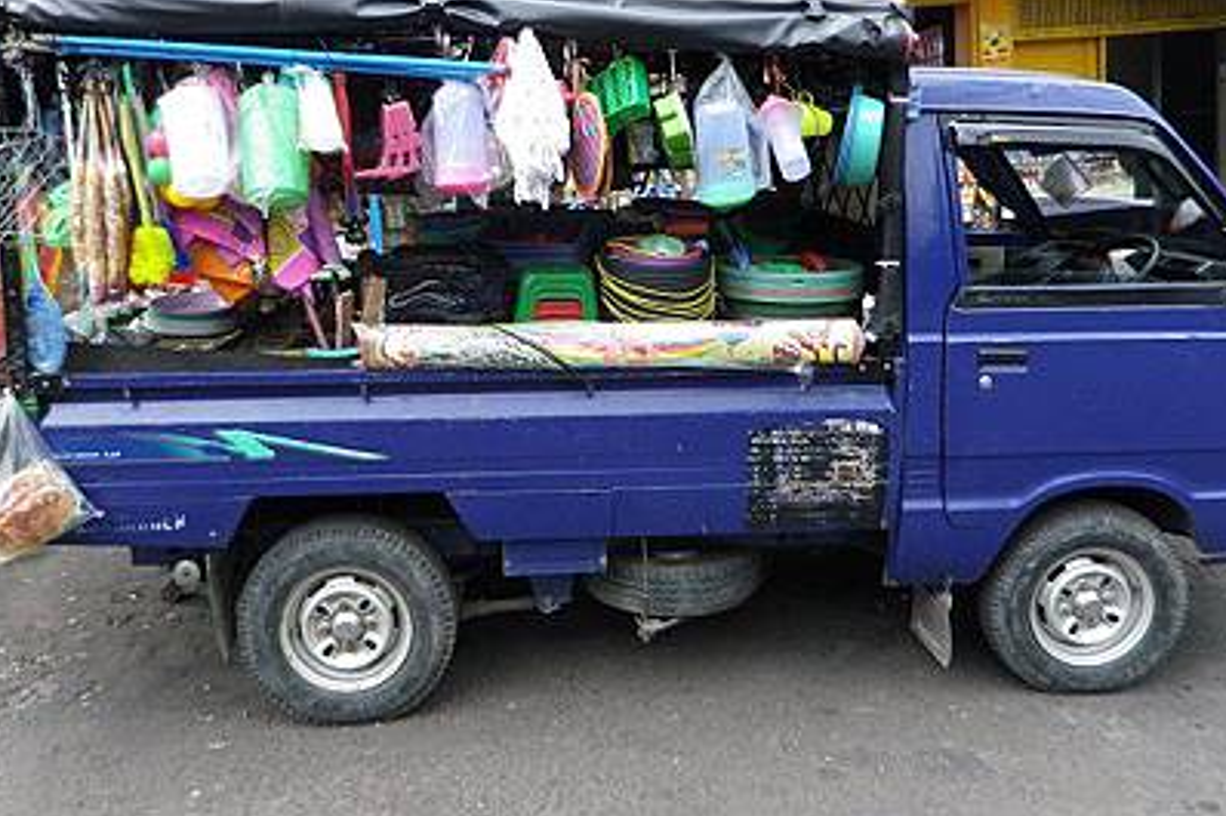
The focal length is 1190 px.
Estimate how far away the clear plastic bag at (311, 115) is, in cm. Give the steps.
Endpoints: (305, 65), (325, 155)
Real size ≈ 25.5 cm
Size in pixels = √((325 − 305)² + (155 − 65)²) = 92 px
Distance from the camera = focal length × real size / size in pixels = 1190 × 25.5 / 92 = 329.8 cm
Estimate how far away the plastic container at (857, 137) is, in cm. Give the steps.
Endpoints: (868, 94), (852, 187)
Real size ≈ 28.3 cm
Size in pixels = √((868 − 852)² + (187 − 94)²) = 94 px
Distance from the camera = focal length × real size / size in pixels = 1190 × 28.3 / 94 = 358.3 cm
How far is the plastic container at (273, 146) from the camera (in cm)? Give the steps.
Endpoints: (269, 80), (276, 210)
Real size ≈ 36.1 cm
Size in pixels = √((276 − 269)² + (210 − 80)²) = 130 px
Distance from the camera = focal length × real size / size in pixels = 1190 × 36.1 / 130 = 330.5 cm
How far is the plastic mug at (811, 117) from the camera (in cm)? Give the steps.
Endpoints: (809, 96), (820, 138)
Real size ≈ 13.0 cm
Size in pixels = √((820 − 809)² + (138 − 96)²) = 43 px
Distance from the camera = focal length × real size / size in pixels = 1190 × 13.0 / 43 = 359.8 cm
